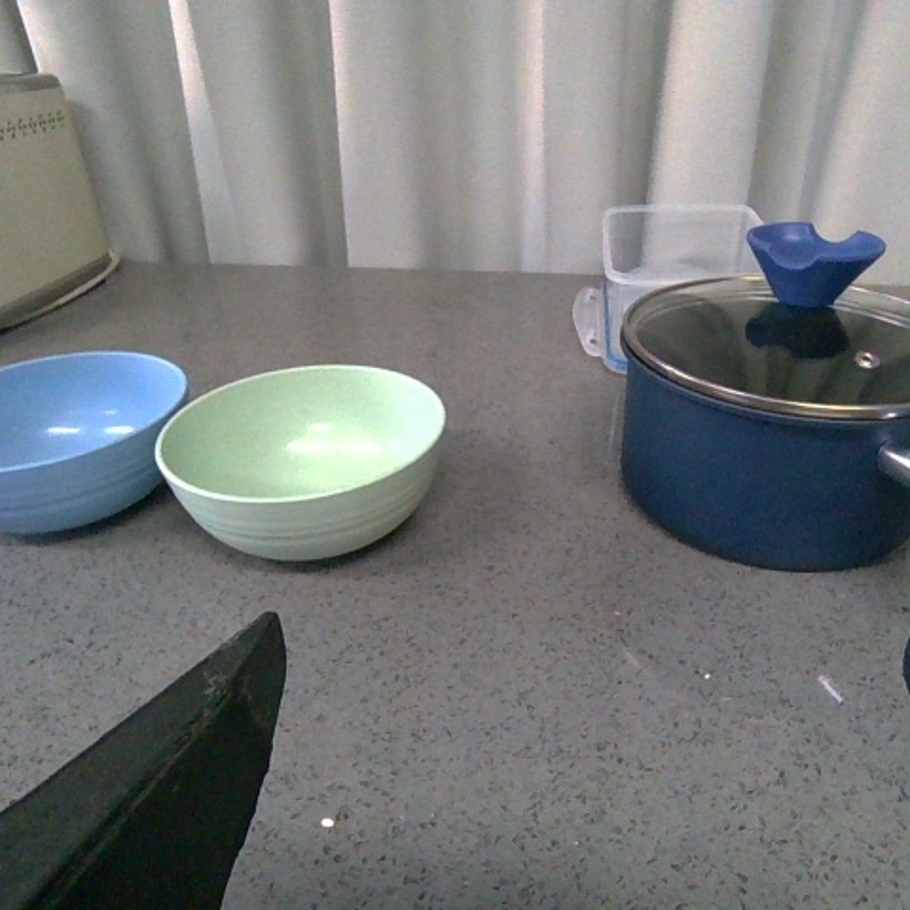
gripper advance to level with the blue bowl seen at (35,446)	29.9 centimetres
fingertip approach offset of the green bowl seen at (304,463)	29.0 centimetres
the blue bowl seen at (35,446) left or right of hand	left
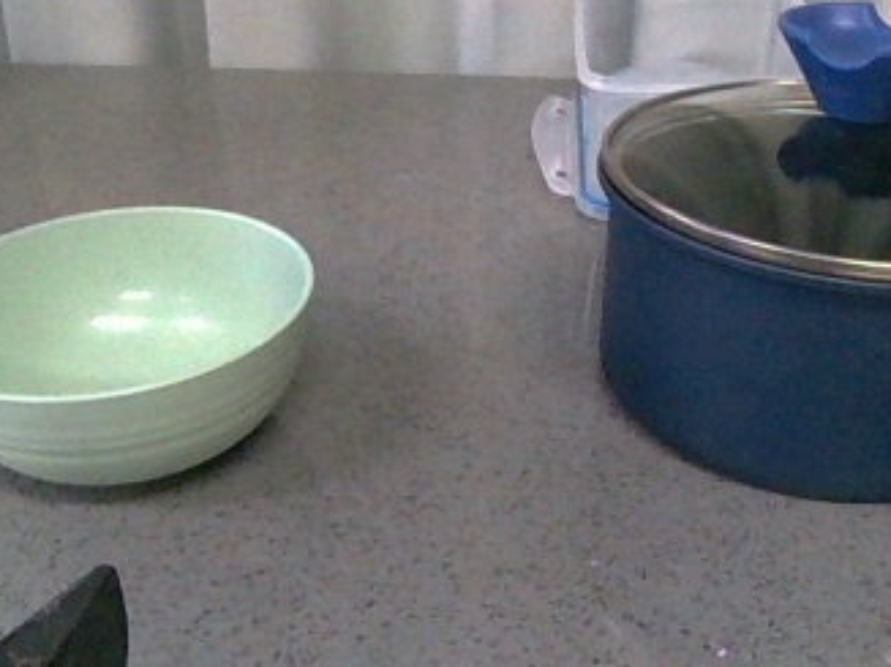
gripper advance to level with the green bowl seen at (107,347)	28.7 centimetres
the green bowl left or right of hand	left
